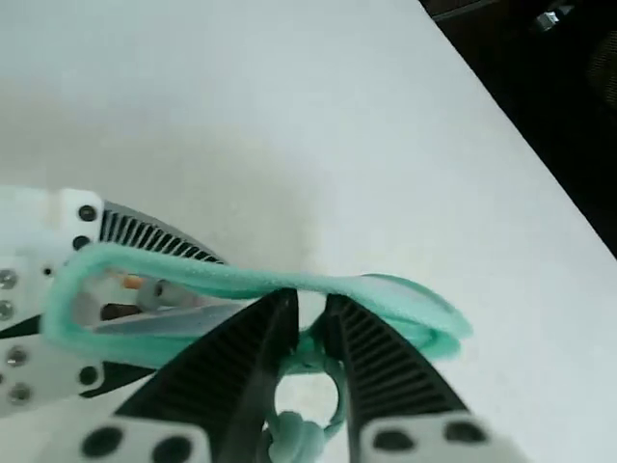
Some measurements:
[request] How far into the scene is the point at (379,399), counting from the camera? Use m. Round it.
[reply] 0.09
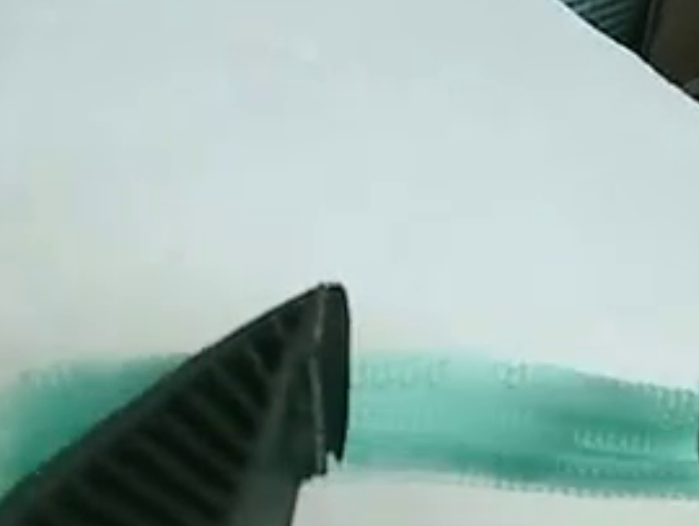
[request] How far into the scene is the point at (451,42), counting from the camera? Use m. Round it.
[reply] 0.55
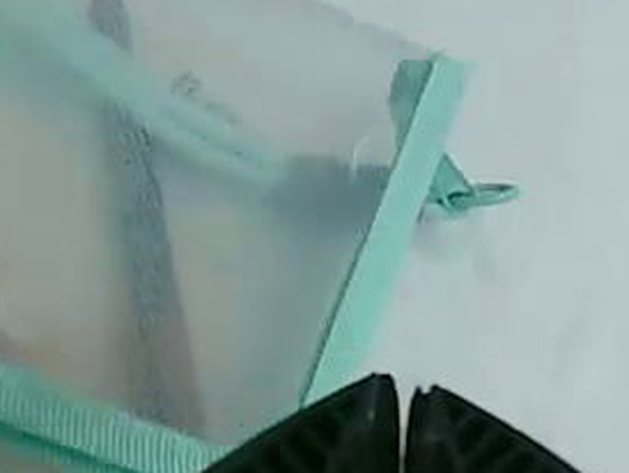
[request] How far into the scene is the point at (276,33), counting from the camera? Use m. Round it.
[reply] 0.33
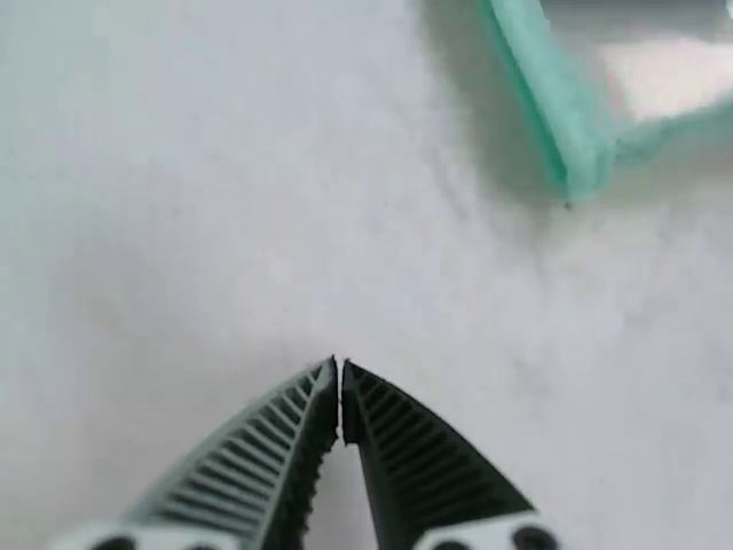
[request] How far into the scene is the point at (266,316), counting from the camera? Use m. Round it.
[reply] 0.18
